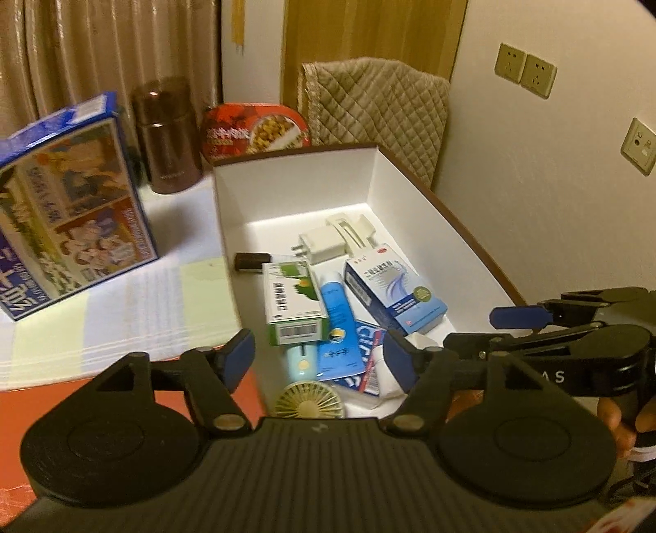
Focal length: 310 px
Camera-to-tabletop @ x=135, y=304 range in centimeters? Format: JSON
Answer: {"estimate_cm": 34.1}
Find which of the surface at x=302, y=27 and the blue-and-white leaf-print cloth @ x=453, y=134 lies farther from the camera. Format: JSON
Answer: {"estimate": null}
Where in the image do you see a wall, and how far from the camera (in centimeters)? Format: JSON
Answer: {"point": [533, 197], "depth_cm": 62.0}
